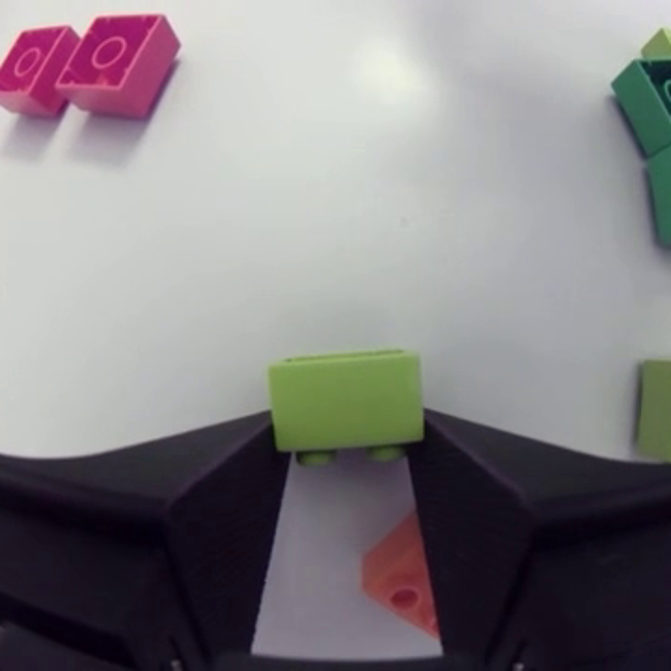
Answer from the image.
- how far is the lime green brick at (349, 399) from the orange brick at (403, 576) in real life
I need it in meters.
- Approximately 0.052 meters
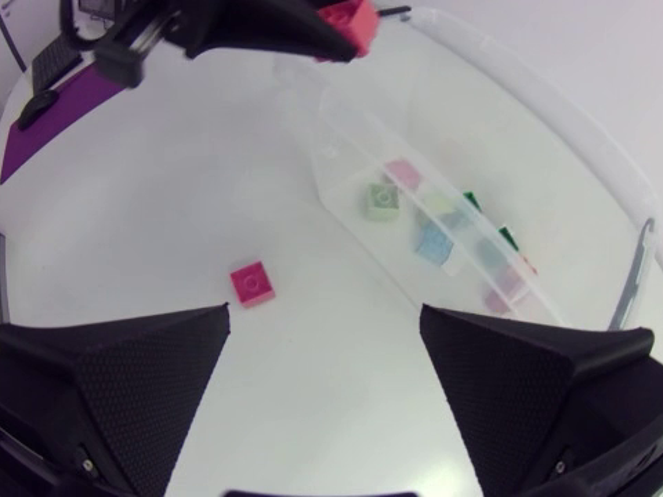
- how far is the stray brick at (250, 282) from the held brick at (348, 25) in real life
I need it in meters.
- Approximately 0.222 meters
